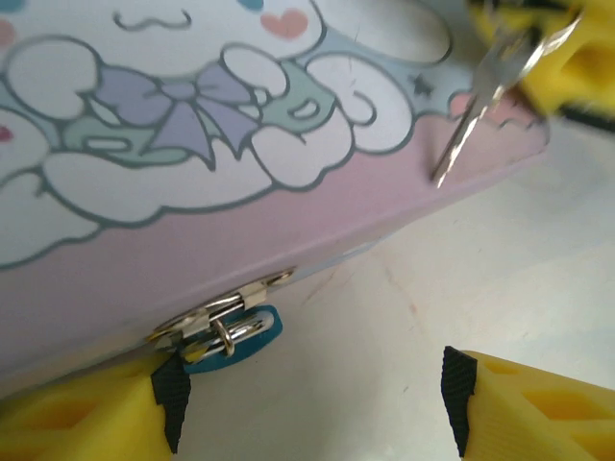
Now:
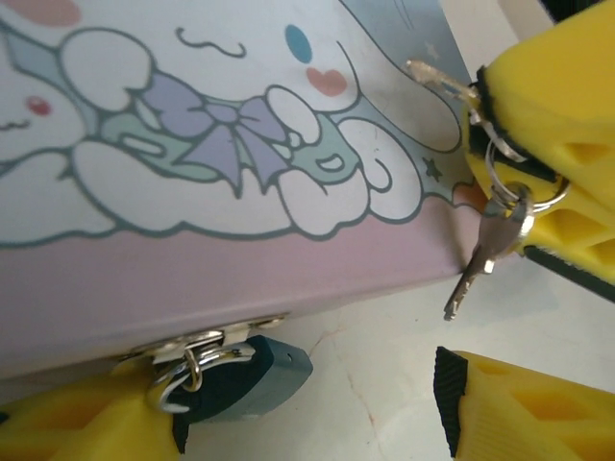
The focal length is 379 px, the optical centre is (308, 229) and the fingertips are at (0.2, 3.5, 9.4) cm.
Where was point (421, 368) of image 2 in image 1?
[468, 271]
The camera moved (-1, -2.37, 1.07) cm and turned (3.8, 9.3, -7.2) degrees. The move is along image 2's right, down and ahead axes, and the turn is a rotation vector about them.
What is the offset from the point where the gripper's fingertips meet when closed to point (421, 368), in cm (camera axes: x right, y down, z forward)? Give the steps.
Match in image 1: (468, 271)
Lens distortion: small
Corrected for the turn = (468, 271) rotated by (-3.8, -9.3, 7.2) degrees = (393, 309)
Parallax in y = 309 - 368 = -59 px
Pixels from centre = 309 - 229 = 80 px
Depth = (focal length * move down - pixels from centre * move ahead) / parallax = (379 * (-2.37) - 80 * 1.07) / (-59) = (-898.23 - 85.6) / (-59) = -983.83 / (-59) = 16.7 cm
Right of the camera = (x - centre x) * depth / focal length = (421 - 308) * 16.7 / 379 = 5.0 cm
Down from the camera = (y - centre y) * depth / focal length = (368 - 229) * 16.7 / 379 = 6.1 cm
From the fingertips = (right, down, depth) - fingertips = (5.0, 6.1, 16.7) - (0.2, 3.5, 9.4) = (4.8, 2.6, 7.3) cm
If I closed now, would that point be between the fingertips? no
